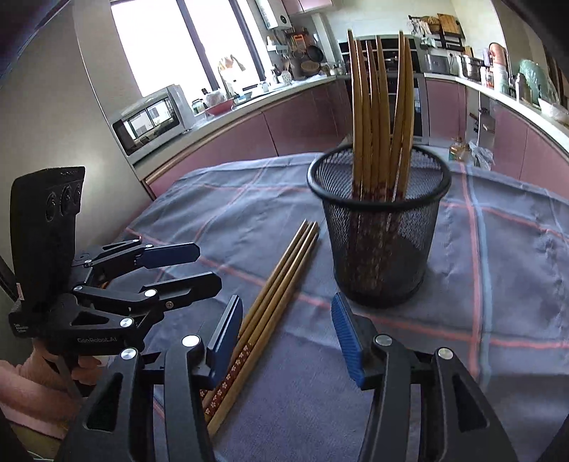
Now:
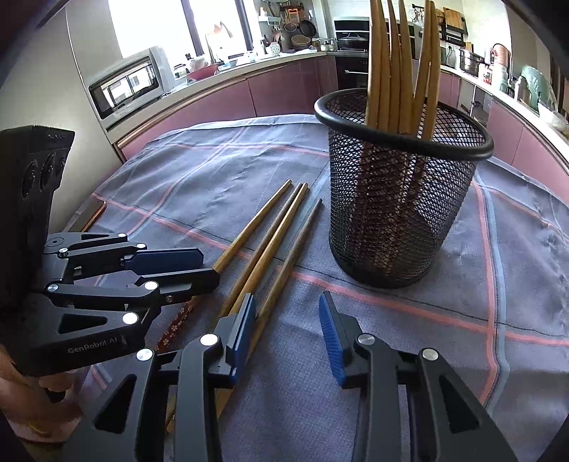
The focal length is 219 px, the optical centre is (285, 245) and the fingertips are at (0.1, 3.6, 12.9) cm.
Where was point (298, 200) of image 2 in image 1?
[310, 236]
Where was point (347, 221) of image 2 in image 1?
[344, 255]
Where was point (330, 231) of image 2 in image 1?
[333, 263]
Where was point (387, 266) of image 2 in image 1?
[376, 289]
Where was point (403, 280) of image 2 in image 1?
[394, 300]
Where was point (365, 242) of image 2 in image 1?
[358, 271]
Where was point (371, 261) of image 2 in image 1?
[364, 286]
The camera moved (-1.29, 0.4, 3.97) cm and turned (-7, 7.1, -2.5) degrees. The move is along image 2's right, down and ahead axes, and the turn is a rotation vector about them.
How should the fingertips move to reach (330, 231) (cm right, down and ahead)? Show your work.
Same point in image 1: (333, 263)
Lens distortion: small
Corrected for the turn = (333, 263) rotated by (7, -7.1, 2.5) degrees = (305, 238)
Parallax in x = 305 - 330 = -25 px
Pixels from centre = 305 - 285 = 20 px
Depth = (focal length * move right - pixels from centre * move ahead) / parallax = (219 * (-1.29) - 20 * 3.97) / (-25) = (-282.51 - 79.4) / (-25) = -361.91 / (-25) = 14.5 cm
Right of the camera = (x - centre x) * depth / focal length = (330 - 285) * 14.5 / 219 = 3.0 cm
Down from the camera = (y - centre y) * depth / focal length = (231 - 245) * 14.5 / 219 = -0.9 cm
From the fingertips = (right, down, depth) - fingertips = (3.0, -0.9, 14.5) - (0.1, 3.6, 12.9) = (2.9, -4.5, 1.6) cm
Is that point where the fingertips would close? no
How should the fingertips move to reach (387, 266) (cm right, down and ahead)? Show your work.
Same point in image 1: (376, 289)
Lens distortion: small
Corrected for the turn = (376, 289) rotated by (7, -7.1, 2.5) degrees = (343, 264)
Parallax in x = 343 - 387 = -44 px
Pixels from centre = 343 - 285 = 58 px
Depth = (focal length * move right - pixels from centre * move ahead) / parallax = (219 * (-1.29) - 58 * 3.97) / (-44) = (-282.51 - 230.26) / (-44) = -512.77 / (-44) = 11.7 cm
Right of the camera: about 5.9 cm
Down from the camera: about 1.2 cm
From the fingertips = (right, down, depth) - fingertips = (5.9, 1.2, 11.7) - (0.1, 3.6, 12.9) = (5.8, -2.4, -1.2) cm
Is that point where the fingertips would close? no
